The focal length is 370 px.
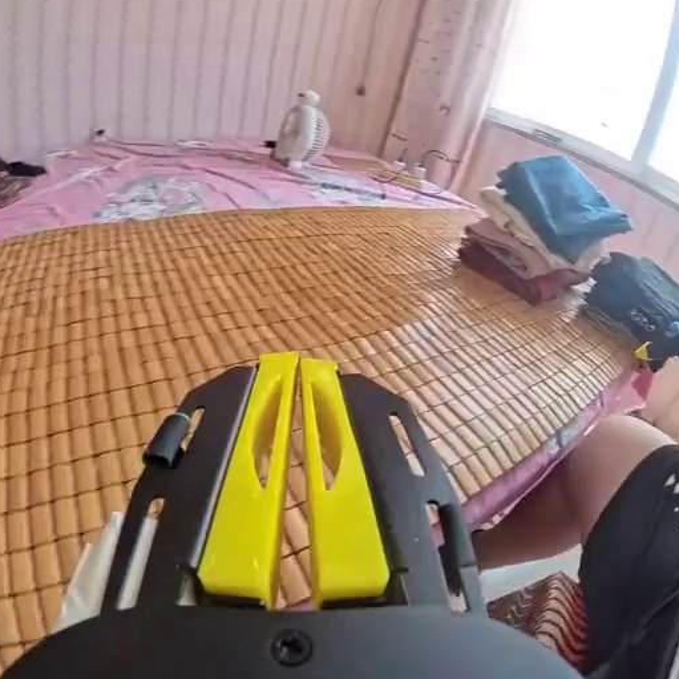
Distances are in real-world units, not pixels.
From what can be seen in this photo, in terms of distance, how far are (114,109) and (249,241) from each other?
1.77m

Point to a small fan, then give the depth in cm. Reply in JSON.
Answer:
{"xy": [302, 129], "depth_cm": 158.1}

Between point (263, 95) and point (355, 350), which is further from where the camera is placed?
point (263, 95)

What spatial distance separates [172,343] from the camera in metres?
0.56

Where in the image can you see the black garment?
[641, 295]

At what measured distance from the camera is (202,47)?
70.37 inches

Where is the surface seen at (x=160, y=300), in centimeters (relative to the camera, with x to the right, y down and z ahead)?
(-33.2, -7.4, 64.2)

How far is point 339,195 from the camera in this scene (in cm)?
143.5

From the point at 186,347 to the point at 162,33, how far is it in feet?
7.32

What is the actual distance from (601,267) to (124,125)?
98.53 inches

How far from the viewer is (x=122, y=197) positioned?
1.10 m

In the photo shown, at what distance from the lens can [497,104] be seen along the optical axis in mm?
2316

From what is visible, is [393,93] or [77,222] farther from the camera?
[393,93]

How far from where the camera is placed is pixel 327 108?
8.123ft

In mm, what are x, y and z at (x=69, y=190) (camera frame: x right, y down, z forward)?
(-995, -574, 1109)

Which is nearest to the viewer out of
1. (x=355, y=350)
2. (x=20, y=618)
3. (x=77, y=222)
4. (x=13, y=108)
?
(x=20, y=618)

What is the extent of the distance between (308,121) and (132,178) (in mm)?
825

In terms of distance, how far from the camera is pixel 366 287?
2.765 ft

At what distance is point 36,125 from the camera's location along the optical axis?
1.49 m
